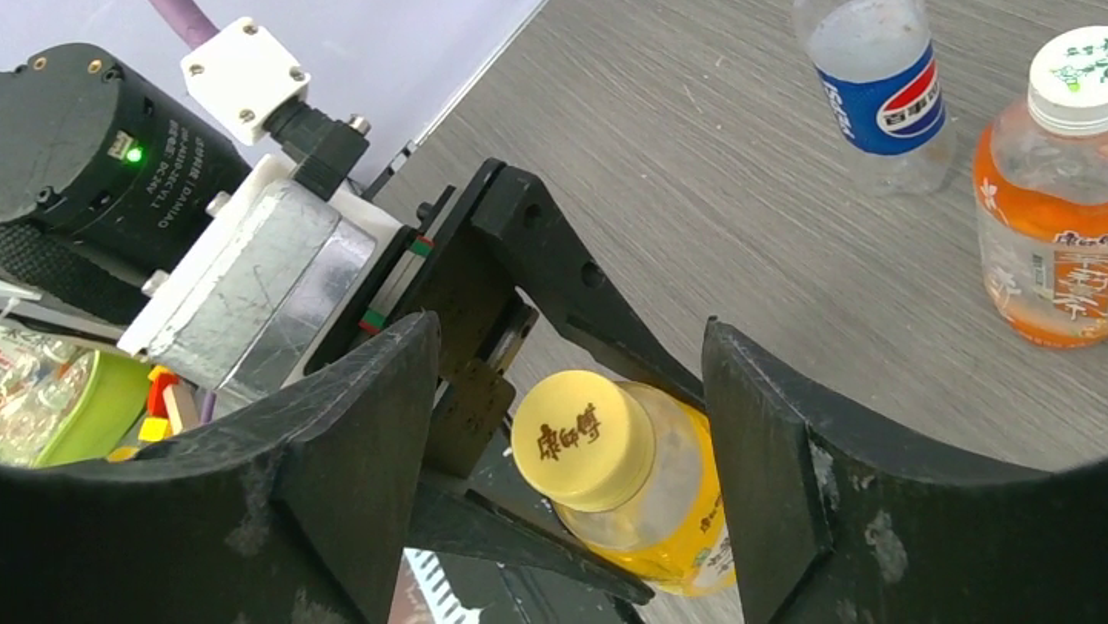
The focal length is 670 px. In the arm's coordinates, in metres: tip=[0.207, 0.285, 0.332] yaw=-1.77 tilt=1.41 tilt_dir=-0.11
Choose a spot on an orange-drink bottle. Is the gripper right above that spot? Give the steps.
Orange-drink bottle: at (1081, 217)
Spot straight below the gripper: (666, 396)
Error right in the picture ~ 0.127 m
Error up in the picture ~ 0.068 m
Picture right, in the arm's axes = (cos(yaw), sin(yaw)) = (cos(-1.77), sin(-1.77)) = (-0.198, -0.980)
Picture up, in the arm's axes = (-sin(yaw), cos(yaw)) = (0.980, -0.198)
Move = error right * picture right + error up * picture up = 0.127 * (-0.198, -0.980) + 0.068 * (0.980, -0.198) = (0.041, -0.138) m
Goal = tip + move = (0.207, 0.285) + (0.041, -0.138) = (0.248, 0.147) m
Distance to move = sqrt(0.041**2 + (-0.138)**2) = 0.144 m
Lined up (within 0.02 m)? 0.144 >= 0.02, so no
